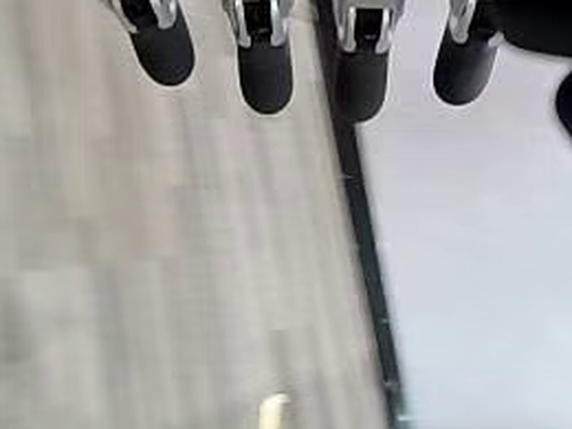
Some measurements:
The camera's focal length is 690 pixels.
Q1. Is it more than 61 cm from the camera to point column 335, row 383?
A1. yes

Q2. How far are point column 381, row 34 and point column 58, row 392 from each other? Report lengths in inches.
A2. approximately 24.8 in

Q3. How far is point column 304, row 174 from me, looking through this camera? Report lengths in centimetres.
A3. approximately 102.0 cm

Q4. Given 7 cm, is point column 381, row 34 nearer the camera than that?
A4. no

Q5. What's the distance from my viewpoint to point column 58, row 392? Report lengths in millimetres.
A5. approximately 704 mm

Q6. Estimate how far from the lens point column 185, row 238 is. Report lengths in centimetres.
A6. approximately 84.9 cm

